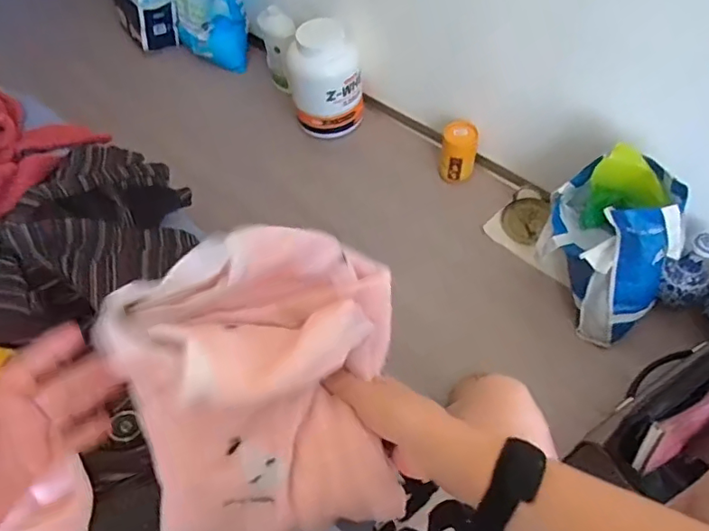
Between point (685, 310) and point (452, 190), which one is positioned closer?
point (685, 310)

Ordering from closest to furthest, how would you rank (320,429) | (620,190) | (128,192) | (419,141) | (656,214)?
(320,429) < (128,192) < (656,214) < (620,190) < (419,141)

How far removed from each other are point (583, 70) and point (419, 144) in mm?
566

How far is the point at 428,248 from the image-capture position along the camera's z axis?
1270 millimetres

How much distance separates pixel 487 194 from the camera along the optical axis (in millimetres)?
1318

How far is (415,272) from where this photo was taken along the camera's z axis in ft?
4.196

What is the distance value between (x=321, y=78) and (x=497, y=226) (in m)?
0.568

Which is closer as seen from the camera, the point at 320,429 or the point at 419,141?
the point at 320,429

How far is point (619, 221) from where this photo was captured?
3.038 ft

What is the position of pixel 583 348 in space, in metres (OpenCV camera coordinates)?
(0.475, 0.172, 1.093)

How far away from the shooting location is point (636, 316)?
1.020 meters

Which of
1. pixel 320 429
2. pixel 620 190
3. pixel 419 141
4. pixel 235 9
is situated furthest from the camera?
pixel 235 9

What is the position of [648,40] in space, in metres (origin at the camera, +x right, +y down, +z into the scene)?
(0.691, -0.528, 1.277)

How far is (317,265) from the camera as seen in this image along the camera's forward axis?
0.478 meters

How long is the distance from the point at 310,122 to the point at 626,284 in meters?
0.870

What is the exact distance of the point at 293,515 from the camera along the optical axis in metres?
0.412

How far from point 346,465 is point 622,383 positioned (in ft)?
2.715

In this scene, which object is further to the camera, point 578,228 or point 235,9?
point 235,9

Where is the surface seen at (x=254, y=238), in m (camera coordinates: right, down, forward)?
(-0.078, -0.020, 0.409)

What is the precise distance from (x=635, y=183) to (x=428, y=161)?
51.2 centimetres

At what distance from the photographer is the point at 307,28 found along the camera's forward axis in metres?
1.271

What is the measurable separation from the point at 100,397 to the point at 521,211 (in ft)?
3.565

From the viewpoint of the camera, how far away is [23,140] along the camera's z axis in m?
0.789
